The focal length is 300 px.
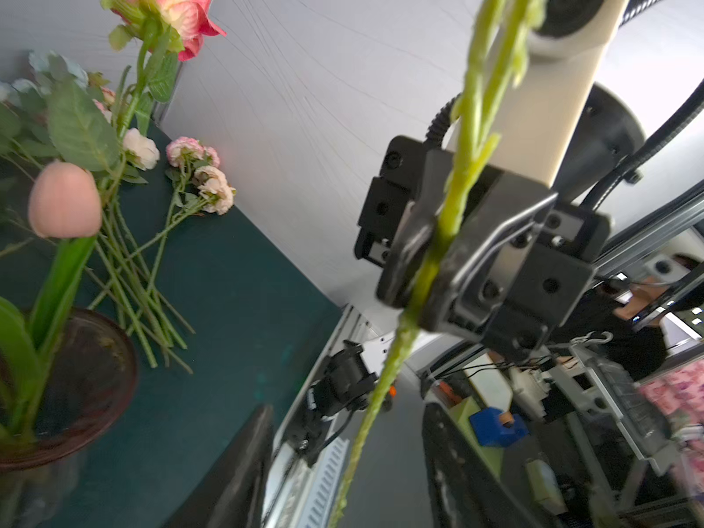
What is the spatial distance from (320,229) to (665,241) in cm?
71.4

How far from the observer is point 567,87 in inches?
4.71

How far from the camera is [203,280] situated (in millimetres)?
564

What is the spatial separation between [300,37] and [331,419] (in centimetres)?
74.7

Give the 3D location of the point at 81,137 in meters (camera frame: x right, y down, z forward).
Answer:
(-0.169, -0.073, 0.178)

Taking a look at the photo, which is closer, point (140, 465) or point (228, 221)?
point (140, 465)

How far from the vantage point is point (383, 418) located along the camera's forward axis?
66.7 cm

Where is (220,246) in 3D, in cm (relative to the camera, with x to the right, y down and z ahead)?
(-29.1, -3.7, 64.8)

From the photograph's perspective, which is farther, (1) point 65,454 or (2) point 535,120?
(1) point 65,454

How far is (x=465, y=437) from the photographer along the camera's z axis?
0.080 metres

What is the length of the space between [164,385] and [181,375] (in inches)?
1.01

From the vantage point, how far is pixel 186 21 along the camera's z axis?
0.702 ft

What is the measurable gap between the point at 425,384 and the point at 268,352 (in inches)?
18.93

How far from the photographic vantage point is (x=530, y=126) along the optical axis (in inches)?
4.97

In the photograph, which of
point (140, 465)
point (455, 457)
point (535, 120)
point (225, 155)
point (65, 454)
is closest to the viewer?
point (455, 457)

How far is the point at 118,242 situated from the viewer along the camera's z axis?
49.1 cm

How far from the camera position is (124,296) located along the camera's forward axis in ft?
1.444
